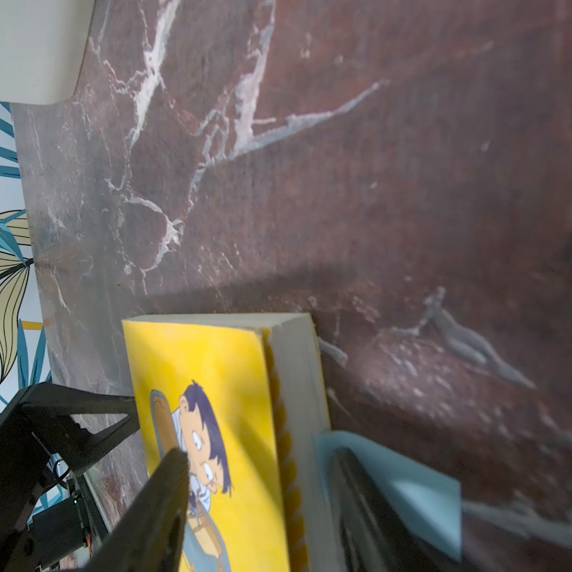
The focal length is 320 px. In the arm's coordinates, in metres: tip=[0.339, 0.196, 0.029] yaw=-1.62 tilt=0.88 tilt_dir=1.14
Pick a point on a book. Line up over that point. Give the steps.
Book: pixel (228, 382)
Spot straight below the gripper: (258, 464)
Offset right in the image ≈ -0.014 m
Offset up in the image ≈ 0.019 m
Image right, in the arm's axes = (cos(yaw), sin(yaw)) = (cos(-1.62), sin(-1.62)) = (-0.049, -0.999)
Image up, in the arm's axes = (-sin(yaw), cos(yaw)) = (0.999, -0.049)
Move = offset right × image right + offset up × image up = -0.014 × (-0.049, -0.999) + 0.019 × (0.999, -0.049) = (0.020, 0.013) m
Target = tip + move = (0.339, 0.196) + (0.020, 0.013) = (0.359, 0.209) m
Distance to move = √(0.020² + 0.013²) = 0.024 m
Lined up before moving (within 0.02 m)? 0.024 ≥ 0.02, so no
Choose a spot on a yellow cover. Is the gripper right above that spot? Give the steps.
Yellow cover: pixel (193, 364)
Spot straight below the gripper: (258, 464)
Offset right in the image ≈ -0.039 m
Offset up in the image ≈ 0.016 m
Image right, in the arm's axes = (cos(yaw), sin(yaw)) = (cos(-1.62), sin(-1.62)) = (-0.049, -0.999)
Image up, in the arm's axes = (-sin(yaw), cos(yaw)) = (0.999, -0.049)
Move = offset right × image right + offset up × image up = -0.039 × (-0.049, -0.999) + 0.016 × (0.999, -0.049) = (0.018, 0.038) m
Target = tip + move = (0.339, 0.196) + (0.018, 0.038) = (0.357, 0.234) m
Distance to move = √(0.018² + 0.038²) = 0.042 m
Lined up (within 0.02 m)? 0.042 ≥ 0.02, so no
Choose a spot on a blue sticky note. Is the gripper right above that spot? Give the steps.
Blue sticky note: pixel (422, 493)
Spot straight below the gripper: (258, 464)
Offset right in the image ≈ 0.038 m
Offset up in the image ≈ 0.004 m
Image right, in the arm's axes = (cos(yaw), sin(yaw)) = (cos(-1.62), sin(-1.62)) = (-0.049, -0.999)
Image up, in the arm's axes = (-sin(yaw), cos(yaw)) = (0.999, -0.049)
Move = offset right × image right + offset up × image up = 0.038 × (-0.049, -0.999) + 0.004 × (0.999, -0.049) = (0.002, -0.038) m
Target = tip + move = (0.339, 0.196) + (0.002, -0.038) = (0.341, 0.158) m
Distance to move = √(0.002² + (-0.038)²) = 0.038 m
Lined up (within 0.02 m)? 0.038 ≥ 0.02, so no
